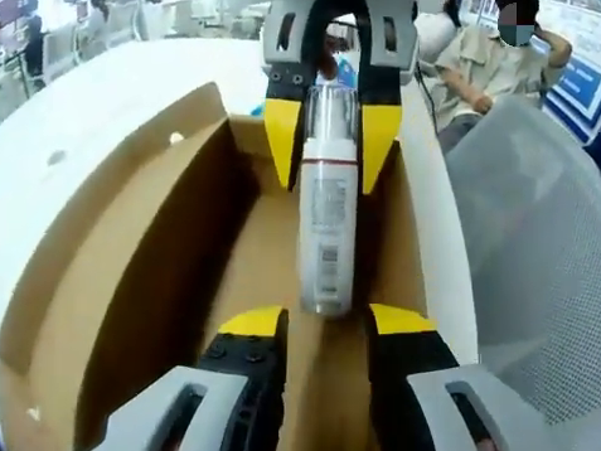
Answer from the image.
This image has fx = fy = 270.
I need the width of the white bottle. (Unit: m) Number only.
0.027
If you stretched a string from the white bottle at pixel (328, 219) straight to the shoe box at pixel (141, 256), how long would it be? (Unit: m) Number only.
0.108
